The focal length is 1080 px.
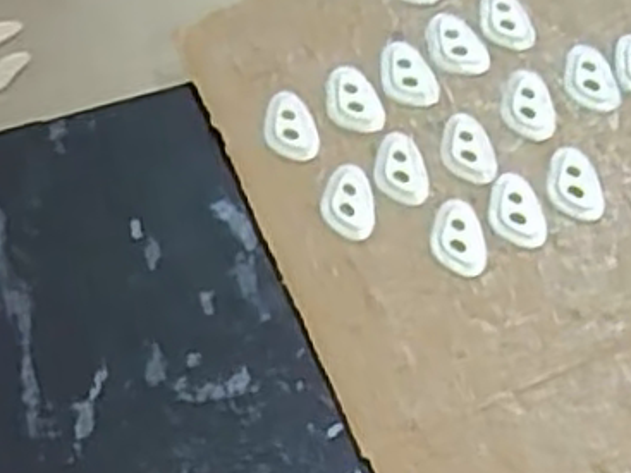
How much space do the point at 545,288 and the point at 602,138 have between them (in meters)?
0.055

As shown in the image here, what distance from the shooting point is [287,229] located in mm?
351

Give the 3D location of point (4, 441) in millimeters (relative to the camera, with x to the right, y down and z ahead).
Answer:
(-96, 63, 337)

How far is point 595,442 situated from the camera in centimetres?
32.2

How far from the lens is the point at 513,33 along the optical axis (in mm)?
368

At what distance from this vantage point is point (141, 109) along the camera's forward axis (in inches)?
14.77

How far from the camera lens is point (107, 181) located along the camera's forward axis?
1.199 feet

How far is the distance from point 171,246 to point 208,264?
0.57 inches

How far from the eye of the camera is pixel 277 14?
0.376 metres

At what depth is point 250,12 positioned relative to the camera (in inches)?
14.94

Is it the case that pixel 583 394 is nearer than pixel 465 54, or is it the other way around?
pixel 583 394

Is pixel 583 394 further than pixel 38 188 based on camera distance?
No

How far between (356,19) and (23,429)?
174 mm

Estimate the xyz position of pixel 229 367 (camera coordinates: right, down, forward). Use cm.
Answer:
(-2.7, 4.1, 34.2)

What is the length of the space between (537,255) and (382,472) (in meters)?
0.083

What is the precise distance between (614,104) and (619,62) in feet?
0.049

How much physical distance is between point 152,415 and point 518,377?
4.47 inches

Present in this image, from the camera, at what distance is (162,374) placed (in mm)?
342

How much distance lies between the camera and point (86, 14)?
415 mm

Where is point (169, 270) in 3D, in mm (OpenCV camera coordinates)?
(-48, 11, 355)
